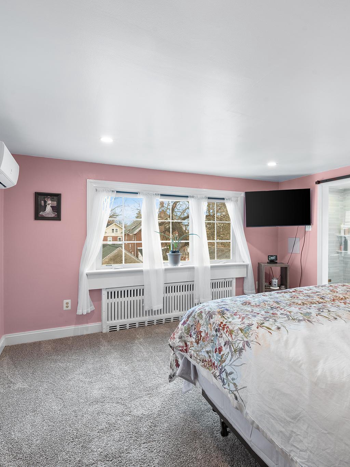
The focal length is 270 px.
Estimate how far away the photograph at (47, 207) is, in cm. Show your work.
Edges: (47, 192), (47, 220)
Actual span ≈ 31.2 cm
Span in the image = 220 − 192 = 28 px
Distance = focal length × actual span / span in the image = 270 × 31.2 / 28 = 300.9 cm
